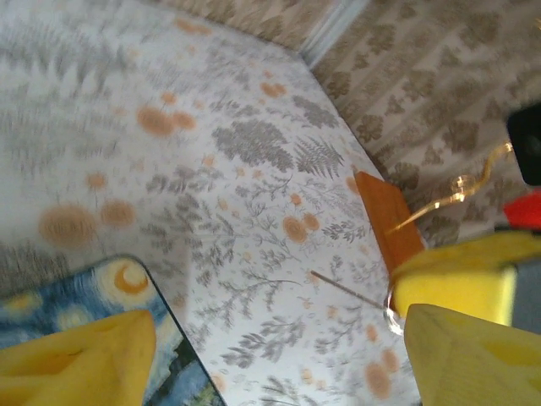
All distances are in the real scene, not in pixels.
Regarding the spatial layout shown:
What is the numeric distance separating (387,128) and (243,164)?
0.438 m

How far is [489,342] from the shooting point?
7.0 cm

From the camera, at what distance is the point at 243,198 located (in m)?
0.413

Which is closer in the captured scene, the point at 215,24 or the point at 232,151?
the point at 232,151

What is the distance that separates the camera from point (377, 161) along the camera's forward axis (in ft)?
2.533

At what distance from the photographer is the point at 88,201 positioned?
0.290 m

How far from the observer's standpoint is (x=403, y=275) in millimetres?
126

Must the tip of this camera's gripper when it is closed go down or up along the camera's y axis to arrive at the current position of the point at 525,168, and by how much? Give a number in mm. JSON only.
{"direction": "up", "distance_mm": 51}

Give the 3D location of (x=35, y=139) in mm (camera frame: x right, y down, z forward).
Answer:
(-213, -57, 293)

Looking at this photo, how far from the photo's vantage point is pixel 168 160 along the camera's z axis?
0.373 meters

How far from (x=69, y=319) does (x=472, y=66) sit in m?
0.740

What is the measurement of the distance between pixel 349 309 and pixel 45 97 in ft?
1.350

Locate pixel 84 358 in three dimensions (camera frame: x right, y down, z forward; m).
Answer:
(-0.038, 0.031, 0.066)

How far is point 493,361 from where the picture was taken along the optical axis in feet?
0.202

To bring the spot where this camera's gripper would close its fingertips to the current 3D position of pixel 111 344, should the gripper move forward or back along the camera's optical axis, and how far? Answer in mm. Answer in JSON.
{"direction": "back", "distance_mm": 21}

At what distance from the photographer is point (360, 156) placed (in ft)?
2.307

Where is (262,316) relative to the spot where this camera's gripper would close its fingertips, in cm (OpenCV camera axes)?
(-1.3, 8.0, 23.9)

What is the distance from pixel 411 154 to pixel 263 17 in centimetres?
43.5

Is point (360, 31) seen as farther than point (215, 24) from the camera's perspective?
Yes

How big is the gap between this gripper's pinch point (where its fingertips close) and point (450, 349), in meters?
0.043

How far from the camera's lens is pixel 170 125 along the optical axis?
0.407 metres

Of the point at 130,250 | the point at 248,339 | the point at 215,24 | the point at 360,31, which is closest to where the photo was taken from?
the point at 130,250

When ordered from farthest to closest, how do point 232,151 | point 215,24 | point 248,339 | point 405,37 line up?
point 405,37 > point 215,24 > point 232,151 > point 248,339

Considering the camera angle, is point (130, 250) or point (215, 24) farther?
point (215, 24)

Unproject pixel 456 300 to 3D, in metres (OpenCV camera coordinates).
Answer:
(0.063, 0.034, 0.113)

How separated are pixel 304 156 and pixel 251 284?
28.0 centimetres

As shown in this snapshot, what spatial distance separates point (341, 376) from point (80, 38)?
19.56 inches
